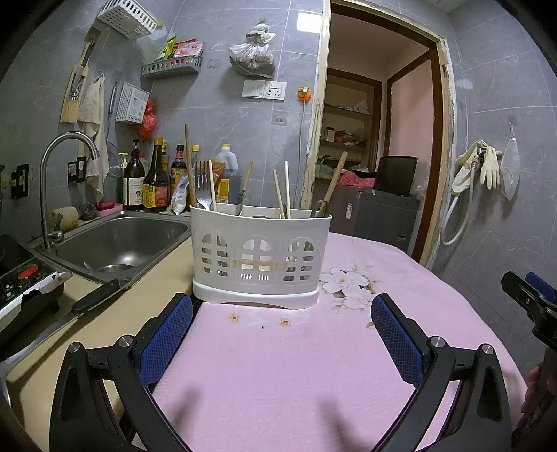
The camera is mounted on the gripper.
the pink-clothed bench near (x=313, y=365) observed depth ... 18.6 centimeters
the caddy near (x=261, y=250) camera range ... 25.3 centimeters
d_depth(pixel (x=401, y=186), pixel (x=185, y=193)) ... 62.8 centimeters
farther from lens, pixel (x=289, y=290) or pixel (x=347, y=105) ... pixel (x=347, y=105)
